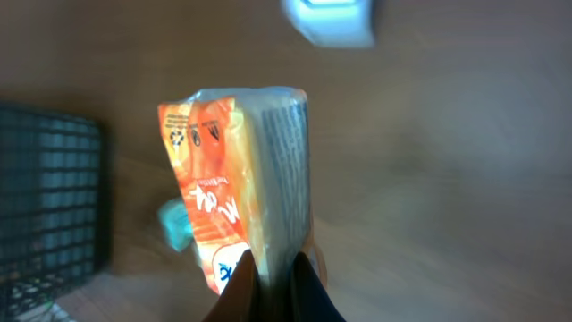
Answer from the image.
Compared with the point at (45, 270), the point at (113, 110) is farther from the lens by 111mm.
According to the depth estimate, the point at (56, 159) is 521mm from the camera.
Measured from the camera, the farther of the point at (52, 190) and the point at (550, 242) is the point at (52, 190).
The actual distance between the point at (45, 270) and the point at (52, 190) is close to 142mm.
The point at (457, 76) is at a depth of 307mm.
